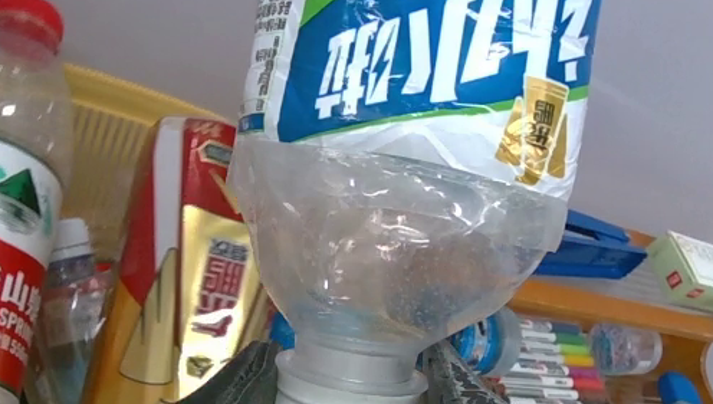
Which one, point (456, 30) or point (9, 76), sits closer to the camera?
point (456, 30)

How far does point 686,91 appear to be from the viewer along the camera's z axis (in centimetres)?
48.6

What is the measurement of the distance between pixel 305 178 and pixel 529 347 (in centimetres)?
51.9

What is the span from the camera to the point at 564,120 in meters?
0.104

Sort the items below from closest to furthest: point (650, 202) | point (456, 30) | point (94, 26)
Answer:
point (456, 30) < point (94, 26) < point (650, 202)

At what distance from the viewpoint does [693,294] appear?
0.502 meters

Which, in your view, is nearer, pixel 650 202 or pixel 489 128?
pixel 489 128

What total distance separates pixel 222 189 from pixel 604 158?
397 millimetres

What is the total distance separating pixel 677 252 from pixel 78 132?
46.0cm

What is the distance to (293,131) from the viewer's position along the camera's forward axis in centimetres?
10.7

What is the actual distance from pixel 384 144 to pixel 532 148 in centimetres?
2.5

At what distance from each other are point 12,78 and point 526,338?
1.557 feet

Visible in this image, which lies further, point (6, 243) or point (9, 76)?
point (9, 76)

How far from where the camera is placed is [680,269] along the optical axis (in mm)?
504

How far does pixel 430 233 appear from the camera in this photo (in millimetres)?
103

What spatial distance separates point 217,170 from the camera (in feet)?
0.816

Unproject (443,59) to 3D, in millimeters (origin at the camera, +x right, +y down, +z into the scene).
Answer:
(14, -23, 101)

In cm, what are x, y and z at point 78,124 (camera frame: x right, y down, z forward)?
(-15.2, -4.2, 34.9)

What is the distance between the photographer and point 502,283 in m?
0.109

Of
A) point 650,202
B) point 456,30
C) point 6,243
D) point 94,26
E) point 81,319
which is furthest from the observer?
point 650,202

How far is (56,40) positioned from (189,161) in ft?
0.379

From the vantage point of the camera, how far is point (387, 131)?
0.336 ft

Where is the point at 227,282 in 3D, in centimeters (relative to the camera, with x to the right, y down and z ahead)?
(-4.9, 3.1, 23.7)
